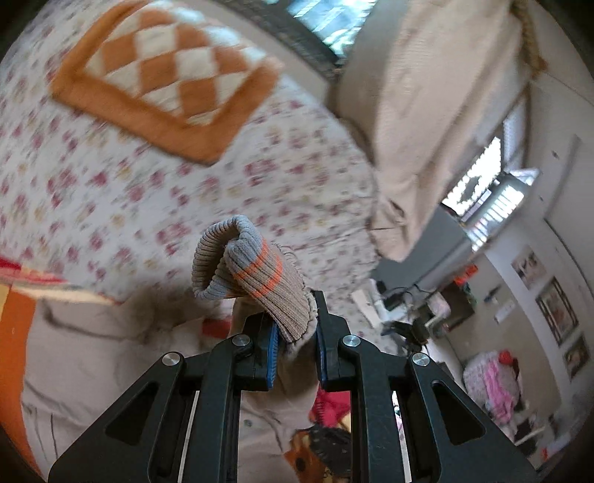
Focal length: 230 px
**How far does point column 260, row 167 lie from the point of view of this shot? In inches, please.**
It's roughly 18 in from the lens.

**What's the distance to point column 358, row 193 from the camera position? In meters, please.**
Looks like 0.64 m.

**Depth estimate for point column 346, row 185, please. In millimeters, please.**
The camera is 605 mm from point column 346, row 185.

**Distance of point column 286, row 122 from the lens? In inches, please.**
17 in.

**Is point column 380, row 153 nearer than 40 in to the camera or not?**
Yes

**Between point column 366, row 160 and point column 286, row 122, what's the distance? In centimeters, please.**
About 34 cm apart.

